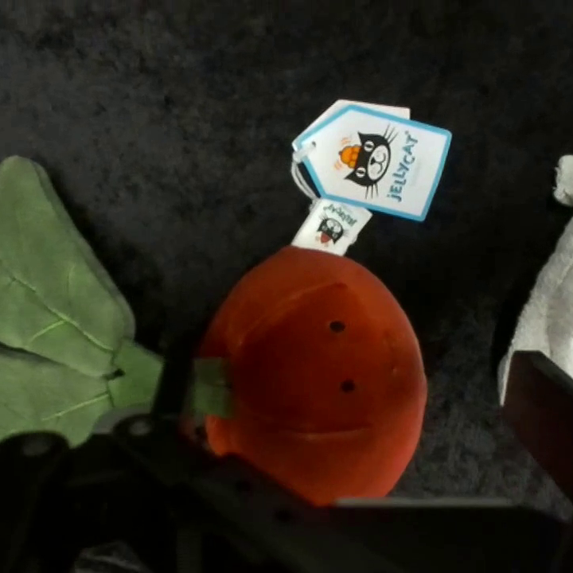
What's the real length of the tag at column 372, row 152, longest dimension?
roughly 5.2 cm
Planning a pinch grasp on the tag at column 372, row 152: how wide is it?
roughly 3.3 cm
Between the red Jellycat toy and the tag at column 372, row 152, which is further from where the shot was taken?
the tag
